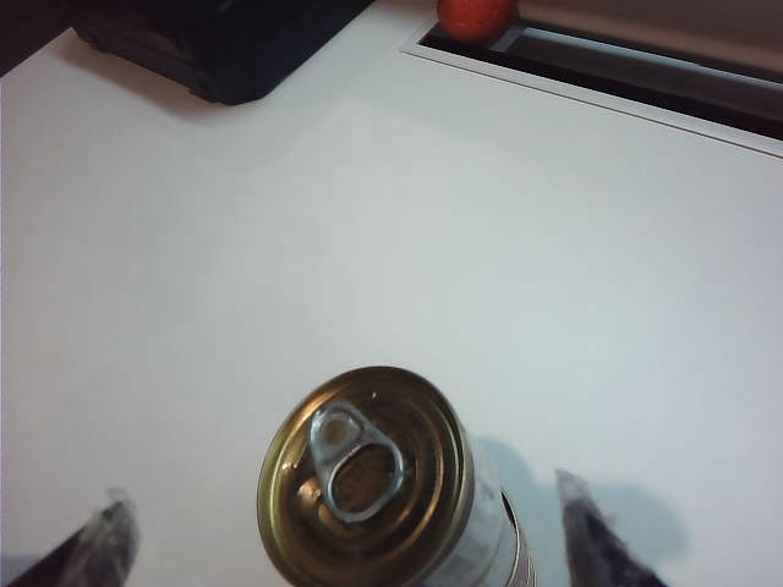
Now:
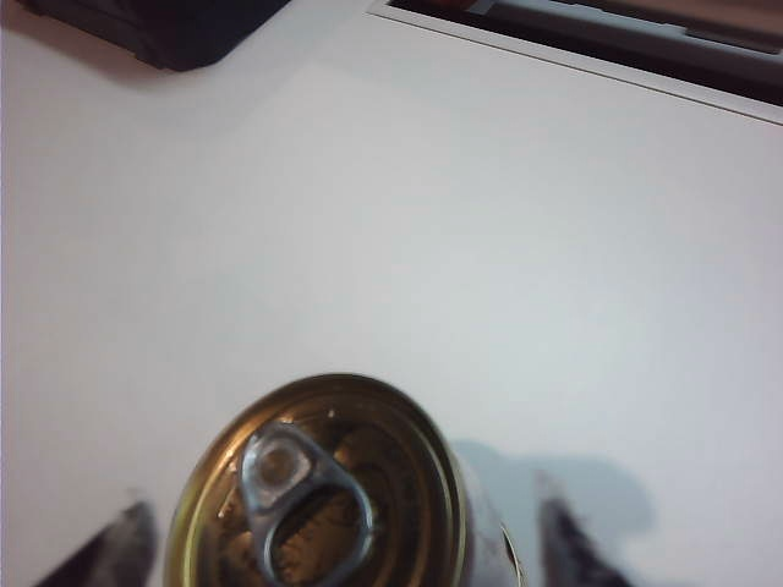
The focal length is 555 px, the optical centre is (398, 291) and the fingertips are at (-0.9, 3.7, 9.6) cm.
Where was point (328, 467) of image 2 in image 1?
[371, 431]
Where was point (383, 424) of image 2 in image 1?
[412, 403]
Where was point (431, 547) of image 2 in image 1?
[443, 483]
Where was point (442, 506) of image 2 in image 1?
[452, 457]
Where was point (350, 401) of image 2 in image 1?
[387, 387]
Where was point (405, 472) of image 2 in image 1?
[427, 435]
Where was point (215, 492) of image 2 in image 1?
[291, 450]
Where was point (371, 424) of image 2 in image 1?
[403, 403]
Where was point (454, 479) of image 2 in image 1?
[460, 438]
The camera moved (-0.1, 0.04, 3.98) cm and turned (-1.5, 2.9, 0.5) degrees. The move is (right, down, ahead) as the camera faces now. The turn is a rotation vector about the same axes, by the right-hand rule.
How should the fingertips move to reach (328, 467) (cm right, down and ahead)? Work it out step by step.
In image 1: (371, 431)
Lens distortion: small
Without the rotation = (371, 431) rotated by (1.5, -2.9, -0.5) degrees = (344, 416)
Disparity in y = 416 − 467 = -51 px
Pixels from centre = 416 − 291 = 125 px
Depth = (focal length × move down − pixels from centre × move ahead) / disparity = (555 × 0.04 − 125 × 3.98) / (-51) = (22.2 − 497.5) / (-51) = -475.3 / (-51) = 9.3 cm
Right of the camera = (x − centre x) × depth / focal length = (328 − 398) × 9.3 / 555 = -1.2 cm
Down from the camera = (y − centre y) × depth / focal length = (467 − 291) × 9.3 / 555 = 2.9 cm
From the fingertips = (right, down, depth) − fingertips = (-1.2, 2.9, 9.3) − (-0.9, 3.7, 9.6) = (-0.3, -0.8, -0.3) cm
Would closing now pinch that exact spot? yes
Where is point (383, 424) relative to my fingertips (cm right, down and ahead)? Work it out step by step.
In image 1: (412, 403)
Lens distortion: small
Without the rotation = (412, 403) rotated by (1.5, -2.9, -0.5) degrees = (385, 388)
Disparity in y = 388 − 424 = -36 px
Pixels from centre = 388 − 291 = 97 px
Depth = (focal length × move down − pixels from centre × move ahead) / disparity = (555 × 0.04 − 97 × 3.98) / (-36) = (22.2 − 386.06) / (-36) = -363.86 / (-36) = 10.1 cm
Right of the camera = (x − centre x) × depth / focal length = (383 − 398) × 10.1 / 555 = -0.3 cm
Down from the camera = (y − centre y) × depth / focal length = (424 − 291) × 10.1 / 555 = 2.4 cm
From the fingertips = (right, down, depth) − fingertips = (-0.3, 2.4, 10.1) − (-0.9, 3.7, 9.6) = (0.6, -1.3, 0.5) cm
Would closing now pinch that exact spot? maybe
